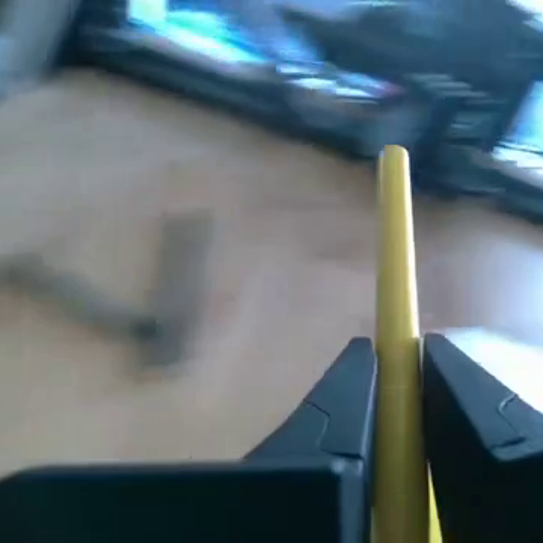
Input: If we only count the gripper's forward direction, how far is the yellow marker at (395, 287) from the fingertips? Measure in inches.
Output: It's 0.2 inches.
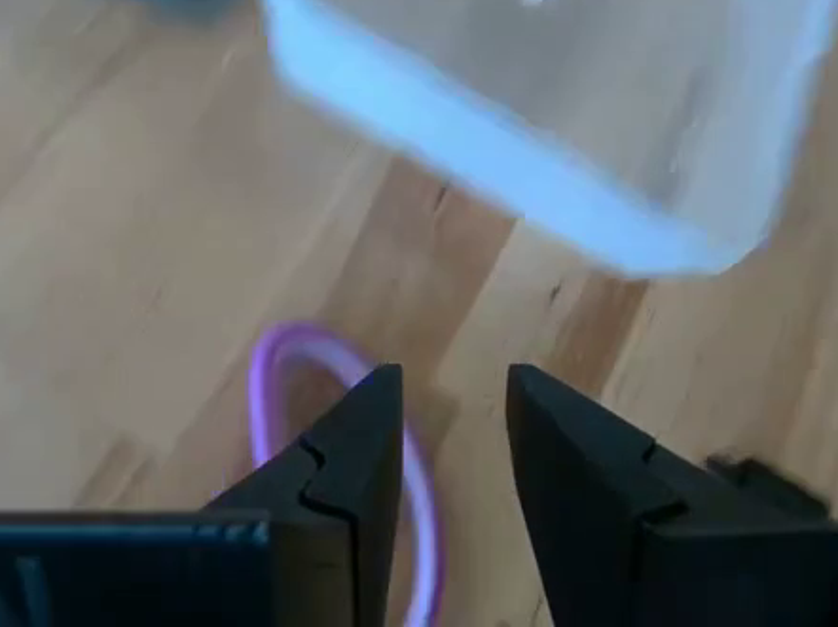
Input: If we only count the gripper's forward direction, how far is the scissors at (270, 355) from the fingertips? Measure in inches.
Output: It's 1.4 inches.
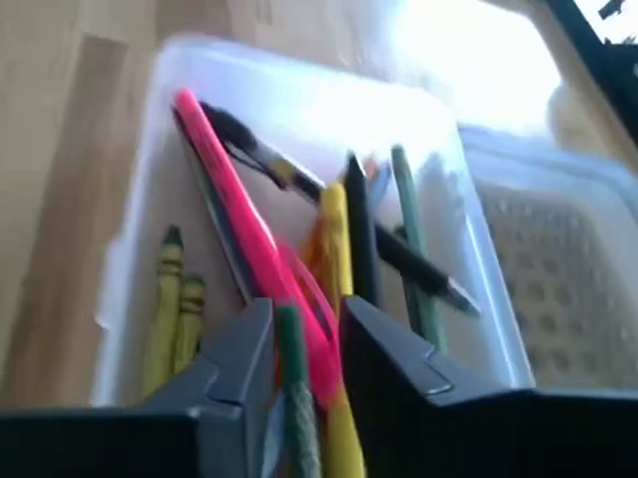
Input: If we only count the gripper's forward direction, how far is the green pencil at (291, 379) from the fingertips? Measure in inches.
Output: It's 0.3 inches.
